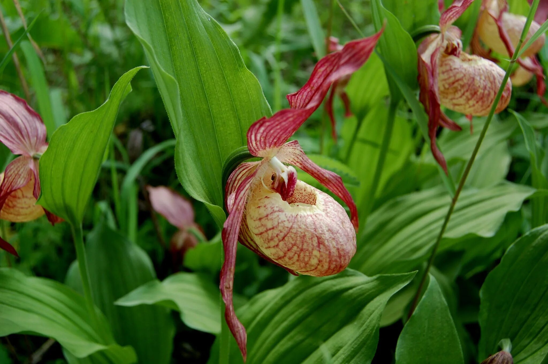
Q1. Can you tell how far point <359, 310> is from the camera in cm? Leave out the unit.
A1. 21.3

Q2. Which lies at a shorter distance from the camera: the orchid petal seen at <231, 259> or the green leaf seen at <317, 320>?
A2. orchid petal

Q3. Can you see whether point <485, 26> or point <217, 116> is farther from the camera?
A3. point <485, 26>

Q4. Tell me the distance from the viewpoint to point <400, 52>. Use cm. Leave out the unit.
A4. 23.7

